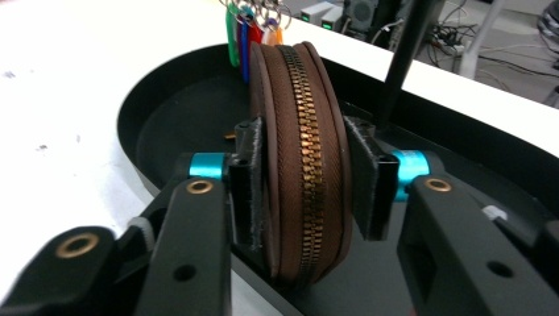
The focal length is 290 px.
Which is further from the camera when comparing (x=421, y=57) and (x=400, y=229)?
(x=421, y=57)

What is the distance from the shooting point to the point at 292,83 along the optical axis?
9.5 centimetres

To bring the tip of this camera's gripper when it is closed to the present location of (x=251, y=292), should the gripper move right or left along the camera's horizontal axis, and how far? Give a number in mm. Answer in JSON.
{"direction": "left", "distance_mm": 22}

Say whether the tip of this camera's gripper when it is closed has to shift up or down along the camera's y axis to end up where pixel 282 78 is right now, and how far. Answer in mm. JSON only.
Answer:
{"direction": "up", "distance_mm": 33}

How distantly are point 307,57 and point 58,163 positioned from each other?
7.16 inches

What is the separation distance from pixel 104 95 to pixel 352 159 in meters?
0.230

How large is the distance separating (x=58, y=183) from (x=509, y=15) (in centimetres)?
257.6

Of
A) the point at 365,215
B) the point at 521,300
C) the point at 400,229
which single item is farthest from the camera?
the point at 400,229

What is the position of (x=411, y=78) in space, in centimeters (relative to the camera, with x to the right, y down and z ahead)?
(13.4, -8.0, 28.9)

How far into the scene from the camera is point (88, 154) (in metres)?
0.194

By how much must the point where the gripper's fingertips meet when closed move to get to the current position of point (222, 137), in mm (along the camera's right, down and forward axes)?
(-49, -21, 92)

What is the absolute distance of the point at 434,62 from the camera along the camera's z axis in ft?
4.802

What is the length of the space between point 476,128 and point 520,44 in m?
2.020

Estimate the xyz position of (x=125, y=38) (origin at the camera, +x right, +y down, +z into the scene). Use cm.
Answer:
(-16.5, -12.8, 30.6)

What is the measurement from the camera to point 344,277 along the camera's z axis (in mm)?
141

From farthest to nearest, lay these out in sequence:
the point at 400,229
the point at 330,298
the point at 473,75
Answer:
the point at 473,75
the point at 400,229
the point at 330,298

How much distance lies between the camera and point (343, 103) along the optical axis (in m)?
0.225

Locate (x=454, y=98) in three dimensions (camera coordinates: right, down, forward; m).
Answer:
(0.166, -0.056, 0.270)

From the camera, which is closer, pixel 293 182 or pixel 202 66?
pixel 293 182

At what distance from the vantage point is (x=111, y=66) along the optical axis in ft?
0.882

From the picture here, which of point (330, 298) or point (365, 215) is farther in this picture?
point (330, 298)

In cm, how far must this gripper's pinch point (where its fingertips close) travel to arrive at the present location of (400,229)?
8.2

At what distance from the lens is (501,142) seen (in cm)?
17.0

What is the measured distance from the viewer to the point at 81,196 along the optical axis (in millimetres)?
172

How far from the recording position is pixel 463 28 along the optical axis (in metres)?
1.683

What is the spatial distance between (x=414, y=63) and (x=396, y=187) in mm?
279

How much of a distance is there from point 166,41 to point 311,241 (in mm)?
290
